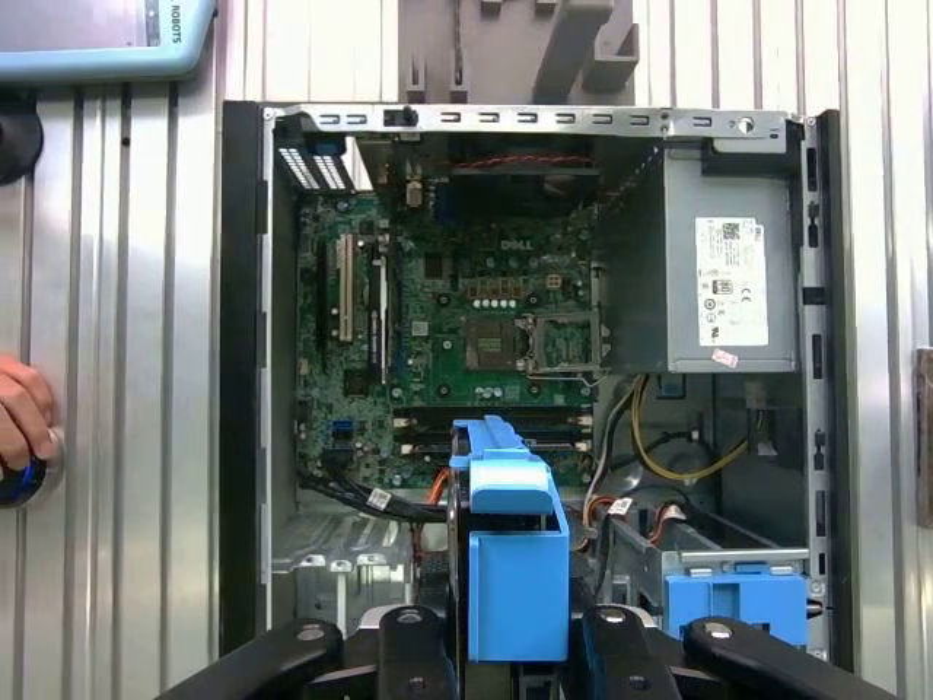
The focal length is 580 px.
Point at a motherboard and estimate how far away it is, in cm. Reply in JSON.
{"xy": [435, 321], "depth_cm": 47.9}
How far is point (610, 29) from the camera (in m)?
0.502
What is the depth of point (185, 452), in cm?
48.7
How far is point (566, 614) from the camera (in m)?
0.116
